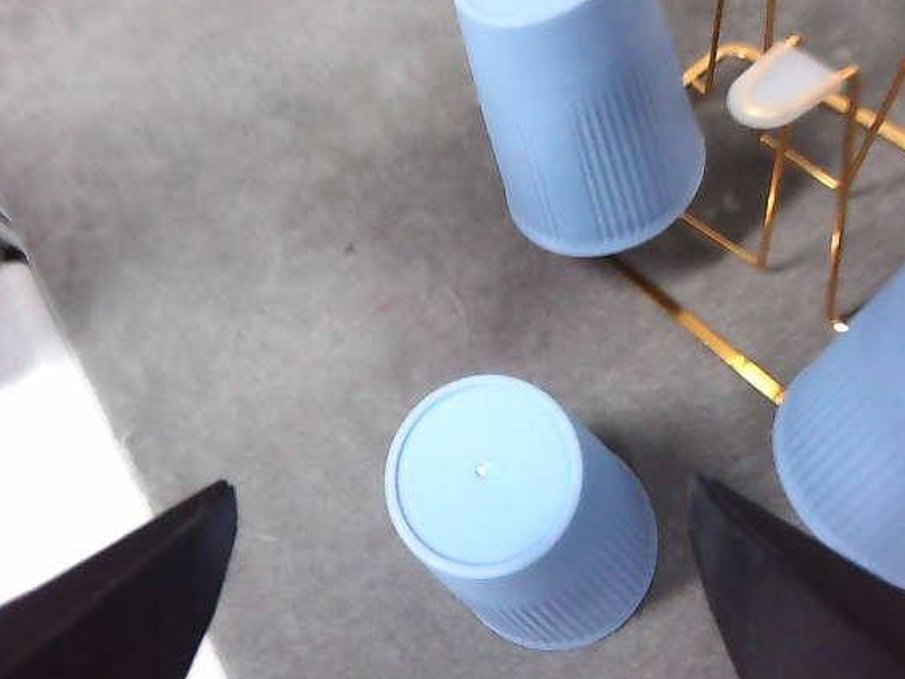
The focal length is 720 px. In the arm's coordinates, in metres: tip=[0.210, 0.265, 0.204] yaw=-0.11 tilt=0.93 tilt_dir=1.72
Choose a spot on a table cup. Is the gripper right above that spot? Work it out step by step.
Table cup: at (520, 507)
Spot straight below the gripper: (591, 615)
Gap right in the image: about -0.007 m
Gap up in the image: about 0.018 m
Image right, in the arm's axes = (cos(yaw), sin(yaw)) = (cos(-0.11), sin(-0.11)) = (0.994, -0.110)
Image up, in the arm's axes = (-sin(yaw), cos(yaw)) = (0.110, 0.994)
Move = gap right * image right + gap up * image up = -0.007 * (0.994, -0.110) + 0.018 * (0.110, 0.994) = (-0.005, 0.019) m
Target = tip + move = (0.210, 0.265) + (-0.005, 0.019) = (0.205, 0.284) m
Distance to move = sqrt((-0.005)^2 + 0.019^2) = 0.01965 m
Lined up (within 0.02 m)? 0.01965 < 0.02, so yes
